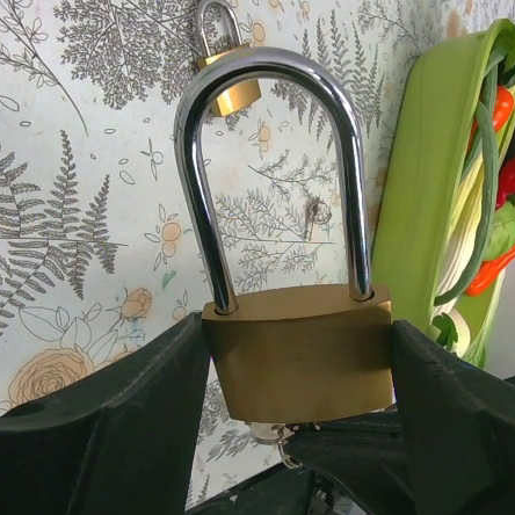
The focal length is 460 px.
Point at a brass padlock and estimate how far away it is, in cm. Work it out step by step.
Position in the image: (302, 353)
Edges: (254, 48), (314, 421)
Span in the image = sqrt((314 - 254)**2 + (421 - 48)**2) = 378 px
Actual span ~ 10.5 cm
Depth = focal length * actual span / span in the image = 460 * 10.5 / 378 = 12.8 cm
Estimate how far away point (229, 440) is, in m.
0.346
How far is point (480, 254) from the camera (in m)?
0.381
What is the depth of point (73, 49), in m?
0.190
